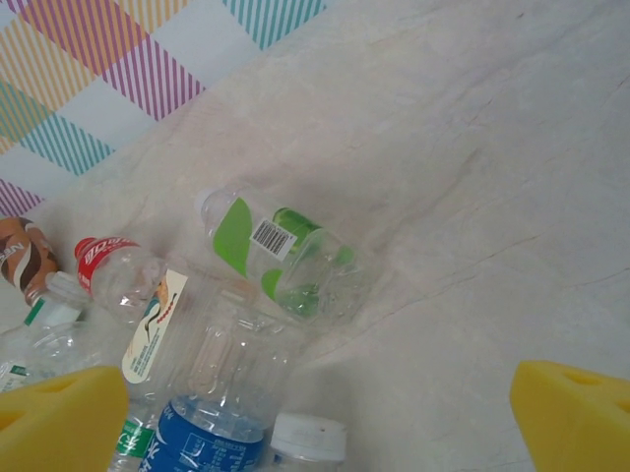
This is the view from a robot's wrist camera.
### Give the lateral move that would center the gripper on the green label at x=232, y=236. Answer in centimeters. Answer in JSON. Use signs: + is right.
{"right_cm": -5.4}

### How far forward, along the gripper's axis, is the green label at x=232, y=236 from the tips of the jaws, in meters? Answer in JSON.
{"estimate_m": 0.163}

